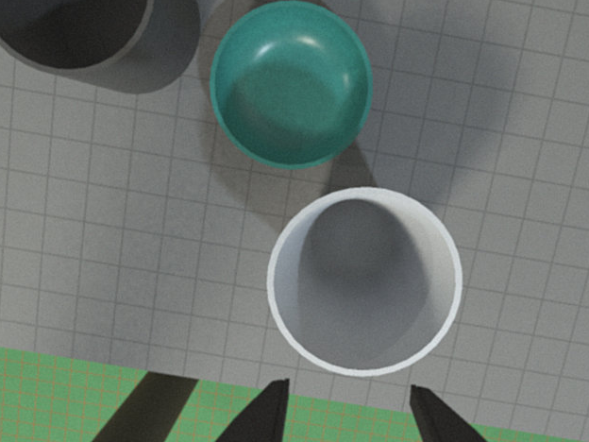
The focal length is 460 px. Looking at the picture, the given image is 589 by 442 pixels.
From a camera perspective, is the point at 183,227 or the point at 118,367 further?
the point at 118,367

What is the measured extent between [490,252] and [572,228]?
0.194 feet

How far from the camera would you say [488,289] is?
321 mm

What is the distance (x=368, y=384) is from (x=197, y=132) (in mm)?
218

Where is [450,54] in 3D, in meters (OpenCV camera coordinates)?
(0.103, -0.110, 0.299)

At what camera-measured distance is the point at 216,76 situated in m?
0.288

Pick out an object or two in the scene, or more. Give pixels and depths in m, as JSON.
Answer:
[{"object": "cup", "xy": [364, 281], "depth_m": 0.317}, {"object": "bowl", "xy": [291, 85], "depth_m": 0.306}]

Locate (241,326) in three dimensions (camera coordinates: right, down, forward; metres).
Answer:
(-0.038, 0.076, 0.339)

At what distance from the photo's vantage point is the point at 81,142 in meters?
0.326

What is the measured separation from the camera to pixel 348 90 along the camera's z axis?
0.981 feet

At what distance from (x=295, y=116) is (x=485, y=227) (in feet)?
0.498

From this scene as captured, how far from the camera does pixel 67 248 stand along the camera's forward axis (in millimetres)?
339

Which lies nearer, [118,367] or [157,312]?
[157,312]

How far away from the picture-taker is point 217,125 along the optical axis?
317 mm

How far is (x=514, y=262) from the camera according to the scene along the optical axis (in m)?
0.317

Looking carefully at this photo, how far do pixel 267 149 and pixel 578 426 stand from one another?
0.307 m

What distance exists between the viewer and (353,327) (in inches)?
10.25
